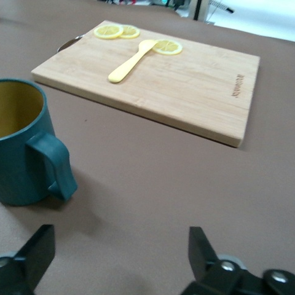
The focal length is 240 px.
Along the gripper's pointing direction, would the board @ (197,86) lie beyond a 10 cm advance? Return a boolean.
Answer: True
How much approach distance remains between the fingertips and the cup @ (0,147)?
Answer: Approx. 1.4 cm.
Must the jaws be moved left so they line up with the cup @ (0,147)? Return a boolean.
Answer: True
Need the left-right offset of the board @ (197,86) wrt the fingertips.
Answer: I'd say 10.2 cm right.
